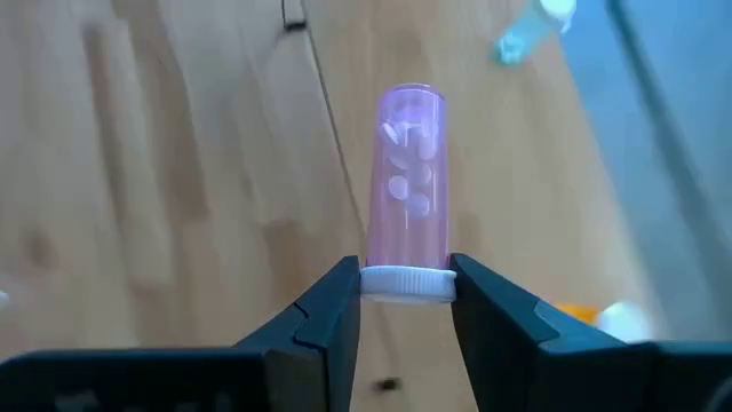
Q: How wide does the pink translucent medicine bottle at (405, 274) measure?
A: 2.3 centimeters.
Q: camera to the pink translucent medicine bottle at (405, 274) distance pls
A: 9.3 centimeters.
